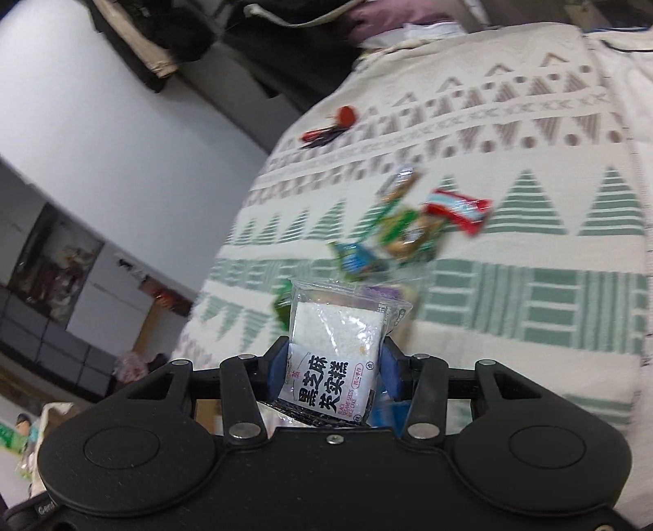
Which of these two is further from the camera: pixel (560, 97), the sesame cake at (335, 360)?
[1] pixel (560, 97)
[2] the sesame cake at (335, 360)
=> 1
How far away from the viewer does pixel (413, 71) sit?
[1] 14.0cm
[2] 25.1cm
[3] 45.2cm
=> 3
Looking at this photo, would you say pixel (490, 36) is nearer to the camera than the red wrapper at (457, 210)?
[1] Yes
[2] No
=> 2
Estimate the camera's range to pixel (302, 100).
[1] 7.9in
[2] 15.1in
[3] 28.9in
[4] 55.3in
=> 3
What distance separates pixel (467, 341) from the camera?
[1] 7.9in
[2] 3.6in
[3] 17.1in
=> 1
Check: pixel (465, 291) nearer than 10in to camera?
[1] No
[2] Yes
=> 2
